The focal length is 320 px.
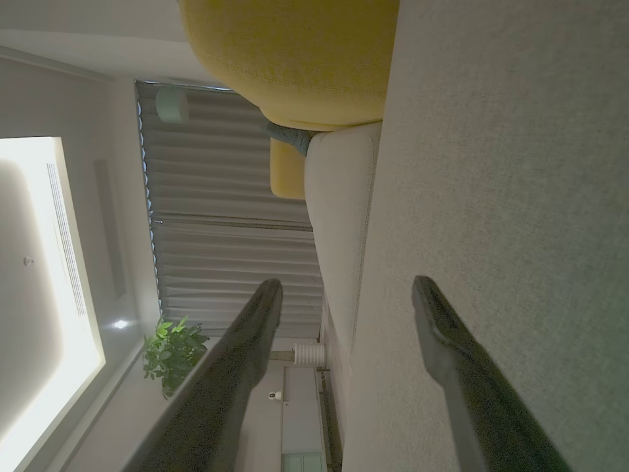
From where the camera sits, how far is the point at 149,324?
170.70 inches

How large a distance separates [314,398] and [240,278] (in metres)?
1.870

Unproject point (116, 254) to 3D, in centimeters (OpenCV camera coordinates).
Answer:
(-224.8, 22.1, 385.3)

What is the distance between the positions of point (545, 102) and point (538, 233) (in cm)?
5.7

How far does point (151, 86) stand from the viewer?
11.696ft

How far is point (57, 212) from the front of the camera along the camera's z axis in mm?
2929

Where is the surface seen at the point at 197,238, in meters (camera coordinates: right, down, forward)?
(-1.402, 0.037, 4.036)

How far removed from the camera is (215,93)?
360.1cm

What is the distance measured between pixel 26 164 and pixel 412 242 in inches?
128.49

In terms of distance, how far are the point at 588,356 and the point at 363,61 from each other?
20.45 inches

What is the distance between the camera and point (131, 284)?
4.152 meters

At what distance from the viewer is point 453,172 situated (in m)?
0.203

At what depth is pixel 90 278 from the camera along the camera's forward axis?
334.9 cm

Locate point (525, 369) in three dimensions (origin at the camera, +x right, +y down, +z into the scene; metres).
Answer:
(0.096, 0.061, 0.134)

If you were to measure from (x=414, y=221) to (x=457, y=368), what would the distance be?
200 millimetres

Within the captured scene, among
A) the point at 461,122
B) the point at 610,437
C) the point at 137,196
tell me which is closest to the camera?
the point at 610,437

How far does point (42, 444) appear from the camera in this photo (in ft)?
8.569

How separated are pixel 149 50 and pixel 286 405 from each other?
2.802 m

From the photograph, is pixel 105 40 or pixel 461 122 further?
pixel 105 40

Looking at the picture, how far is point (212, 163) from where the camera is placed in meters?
3.808

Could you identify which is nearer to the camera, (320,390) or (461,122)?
(461,122)

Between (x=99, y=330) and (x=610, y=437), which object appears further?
(x=99, y=330)

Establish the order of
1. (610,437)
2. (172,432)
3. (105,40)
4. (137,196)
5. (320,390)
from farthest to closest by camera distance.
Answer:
(137,196) → (320,390) → (105,40) → (610,437) → (172,432)
